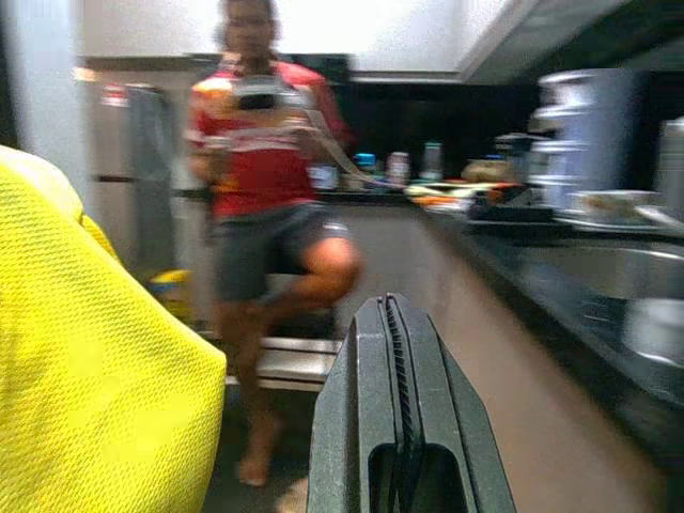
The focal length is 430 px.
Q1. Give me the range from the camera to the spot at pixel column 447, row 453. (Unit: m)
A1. Roughly 0.067 metres from the viewpoint.

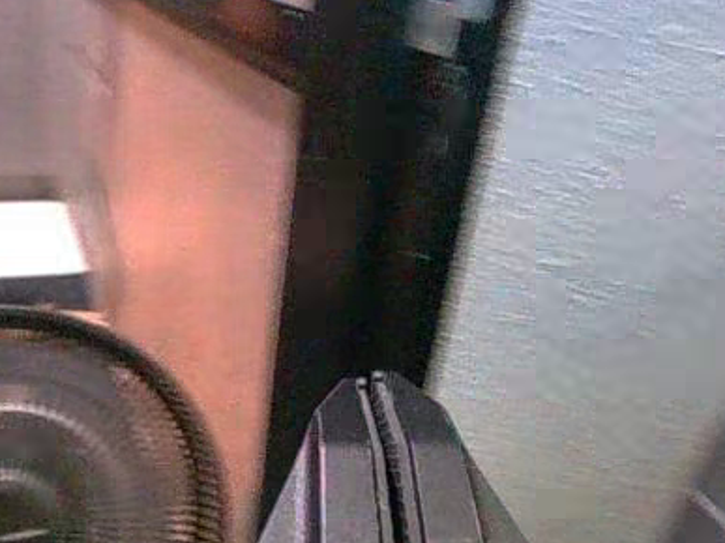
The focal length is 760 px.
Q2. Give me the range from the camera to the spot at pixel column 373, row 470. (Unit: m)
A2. Roughly 0.083 metres from the viewpoint.

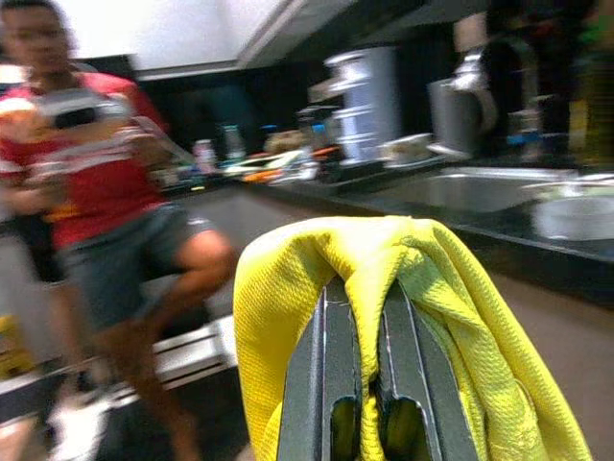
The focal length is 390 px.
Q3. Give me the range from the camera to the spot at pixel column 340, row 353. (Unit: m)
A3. Roughly 0.075 metres from the viewpoint.

